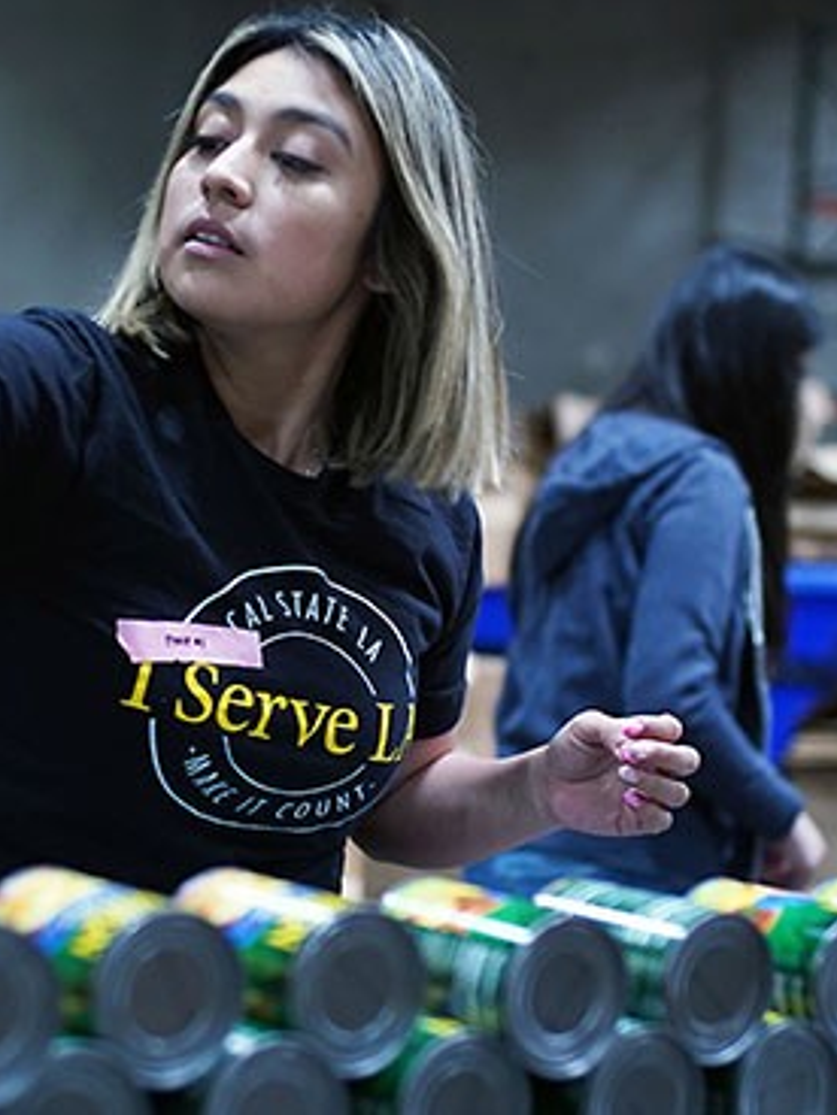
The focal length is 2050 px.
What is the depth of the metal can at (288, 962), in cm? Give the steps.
Edge pixels: (180, 887), (406, 1042)
Real span: about 15.2 cm
Apparent span = sqrt((406 - 180)^2 + (1042 - 887)^2) = 274 px
Distance from the camera = focal length * real span / apparent span = 2050 * 15.2 / 274 = 113.7 cm
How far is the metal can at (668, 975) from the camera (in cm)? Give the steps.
Edge pixels: (549, 884), (752, 1041)
Real span: about 16.0 cm
Apparent span = sqrt((752 - 549)^2 + (1041 - 884)^2) = 257 px
Distance from the camera = focal length * real span / apparent span = 2050 * 16.0 / 257 = 127.6 cm
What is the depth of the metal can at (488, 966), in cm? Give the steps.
Edge pixels: (380, 905), (625, 986)
Real span: about 15.3 cm
Apparent span = sqrt((625 - 380)^2 + (986 - 905)^2) = 258 px
Distance from the camera = focal length * real span / apparent span = 2050 * 15.3 / 258 = 121.6 cm
